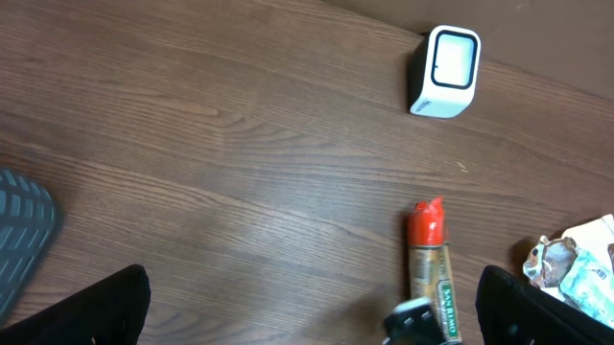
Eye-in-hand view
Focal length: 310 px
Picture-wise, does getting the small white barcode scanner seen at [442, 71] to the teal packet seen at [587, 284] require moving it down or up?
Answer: Down.
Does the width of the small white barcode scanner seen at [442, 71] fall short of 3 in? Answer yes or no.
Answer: No.
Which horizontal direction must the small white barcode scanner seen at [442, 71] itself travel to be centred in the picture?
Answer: Left.
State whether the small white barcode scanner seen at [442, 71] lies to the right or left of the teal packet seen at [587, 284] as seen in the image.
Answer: Left.
